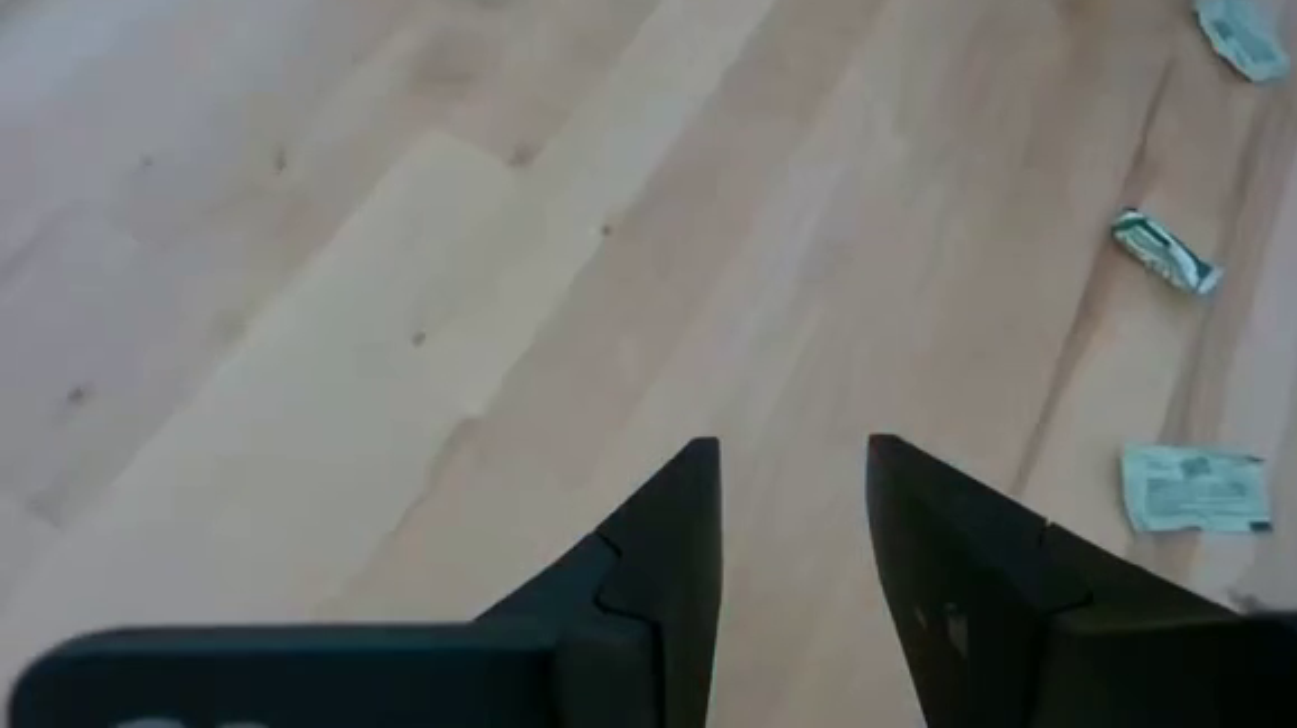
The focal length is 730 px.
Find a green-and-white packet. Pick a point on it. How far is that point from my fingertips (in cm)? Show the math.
Where the fingertips would meet: at (790, 460), depth ~ 11.0 cm
Green-and-white packet: at (1197, 489), depth ~ 27.9 cm
Forward = object depth - fingertip depth = 27.9 - 11.0 = 16.9 cm
Right of the fingertips ~ 17.4 cm
Down from the fingertips ~ 4.2 cm
Distance = sqrt(forward**2 + right**2 + down**2) = sqrt(16.9**2 + 17.4**2 + 4.2**2) = 24.6 cm
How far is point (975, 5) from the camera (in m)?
0.37
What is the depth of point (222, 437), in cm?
25.4
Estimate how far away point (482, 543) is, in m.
0.25
